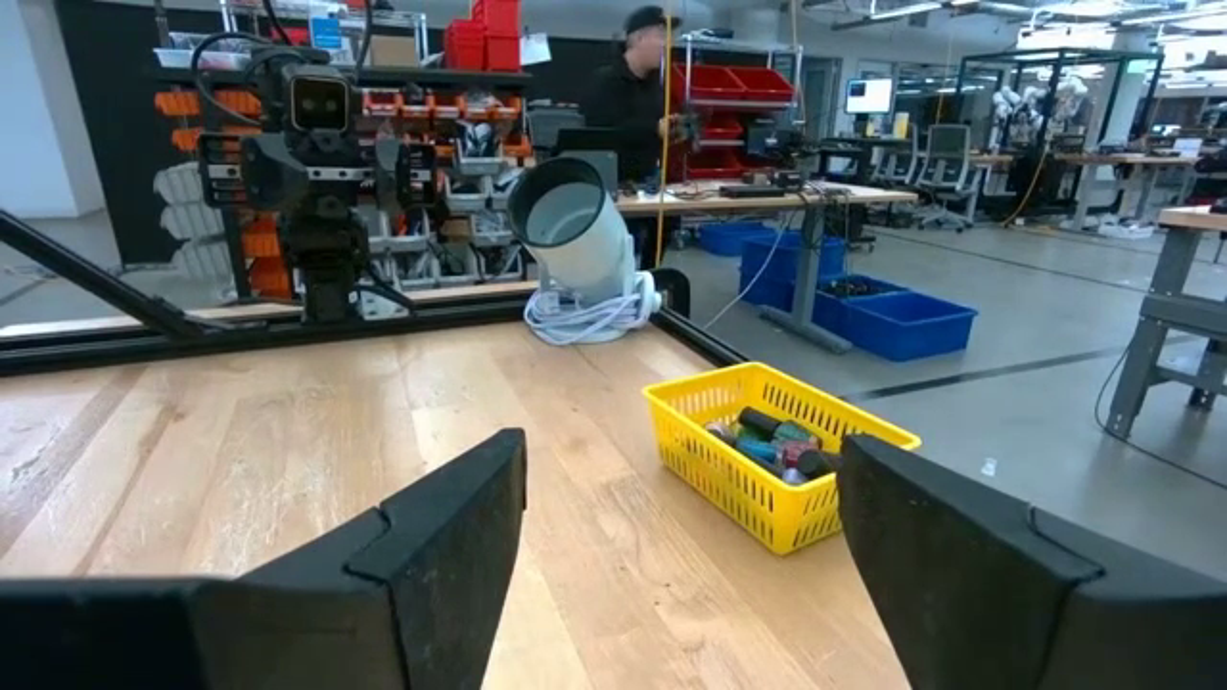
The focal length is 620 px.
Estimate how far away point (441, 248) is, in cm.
229.8
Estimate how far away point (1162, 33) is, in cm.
468.9
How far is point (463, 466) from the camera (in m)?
0.088
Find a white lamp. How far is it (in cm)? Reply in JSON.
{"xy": [595, 299], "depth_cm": 69.9}
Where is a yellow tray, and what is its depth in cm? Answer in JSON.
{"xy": [787, 514], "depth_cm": 34.3}
